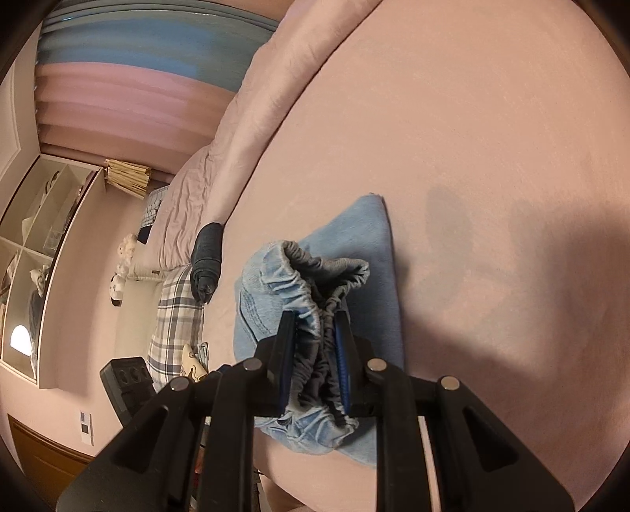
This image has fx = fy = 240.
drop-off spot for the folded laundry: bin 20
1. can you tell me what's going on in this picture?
a black two-fingered gripper is reaching down over a bunched-up piece of light blue denim in a bedroom, with shelves and curtains off to the side.
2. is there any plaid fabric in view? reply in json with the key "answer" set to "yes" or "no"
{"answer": "yes"}
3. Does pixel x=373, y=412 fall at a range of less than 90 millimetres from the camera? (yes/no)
Yes.
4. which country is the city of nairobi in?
nairobi is in kenya.
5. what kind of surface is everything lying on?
a bed with a pink sheet
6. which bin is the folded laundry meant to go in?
it should go in bin 20.
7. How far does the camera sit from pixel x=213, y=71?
Around 929 millimetres.
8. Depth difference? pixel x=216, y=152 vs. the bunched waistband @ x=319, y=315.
Around 972 millimetres.
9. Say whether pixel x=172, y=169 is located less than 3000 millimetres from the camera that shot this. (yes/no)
Yes.
